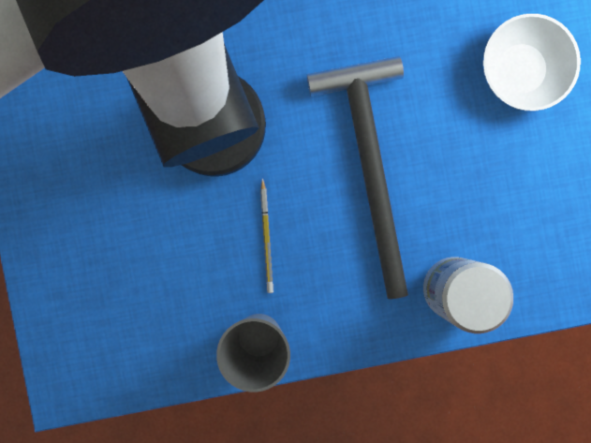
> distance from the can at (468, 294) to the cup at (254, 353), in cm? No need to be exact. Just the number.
26
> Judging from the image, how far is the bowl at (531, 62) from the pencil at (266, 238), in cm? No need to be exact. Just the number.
38
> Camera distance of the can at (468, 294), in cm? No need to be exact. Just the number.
69
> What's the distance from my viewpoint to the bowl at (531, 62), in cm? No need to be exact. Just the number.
80
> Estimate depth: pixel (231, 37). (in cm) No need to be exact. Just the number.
80
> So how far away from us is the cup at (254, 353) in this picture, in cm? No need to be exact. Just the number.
80
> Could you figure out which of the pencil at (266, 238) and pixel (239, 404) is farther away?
pixel (239, 404)
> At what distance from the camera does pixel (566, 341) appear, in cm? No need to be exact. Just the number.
143
